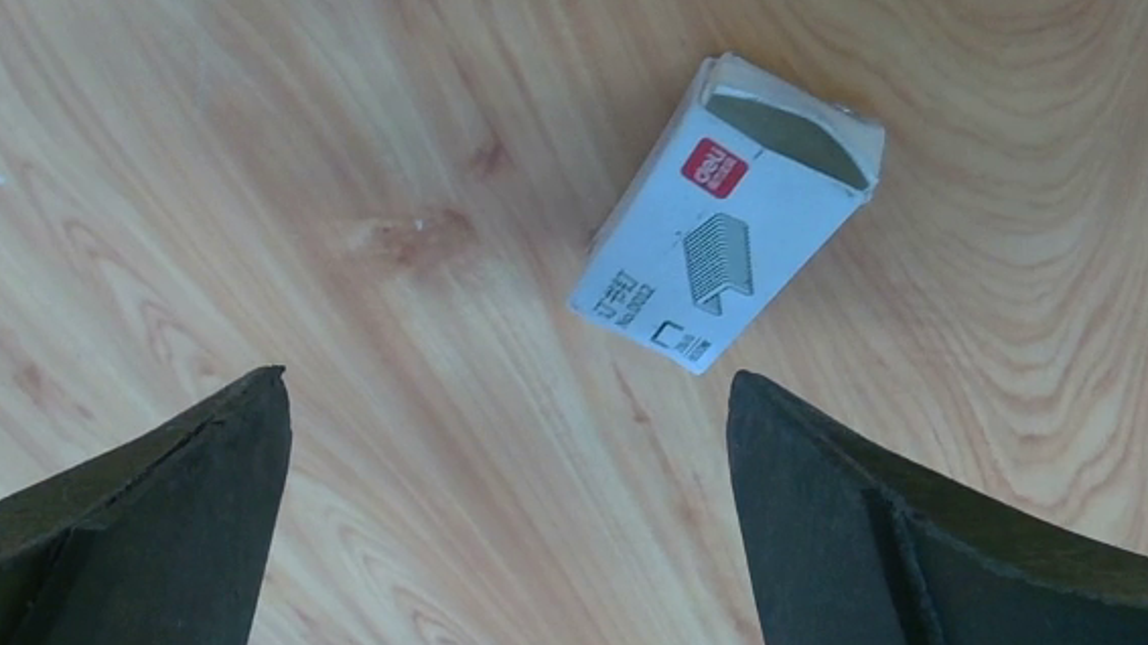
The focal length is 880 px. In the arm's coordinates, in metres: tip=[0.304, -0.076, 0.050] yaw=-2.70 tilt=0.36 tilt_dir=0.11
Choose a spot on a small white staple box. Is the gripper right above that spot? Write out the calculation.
Small white staple box: pixel (755, 179)
Going straight down, the gripper lands at: (580, 239)
Gap right in the picture ≈ 0.031 m
Gap up in the picture ≈ 0.036 m
Picture right, in the arm's axes = (cos(yaw), sin(yaw)) = (cos(-2.70), sin(-2.70)) = (-0.904, -0.427)
Picture up, in the arm's axes = (-sin(yaw), cos(yaw)) = (0.427, -0.904)
Move = gap right · picture right + gap up · picture up = 0.031 · (-0.904, -0.427) + 0.036 · (0.427, -0.904) = (-0.013, -0.046) m
New position = tip + move = (0.304, -0.076) + (-0.013, -0.046) = (0.291, -0.122) m
Distance to move = √((-0.013)² + (-0.046)²) = 0.048 m
Lined up (within 0.02 m)? 0.048 ≥ 0.02, so no
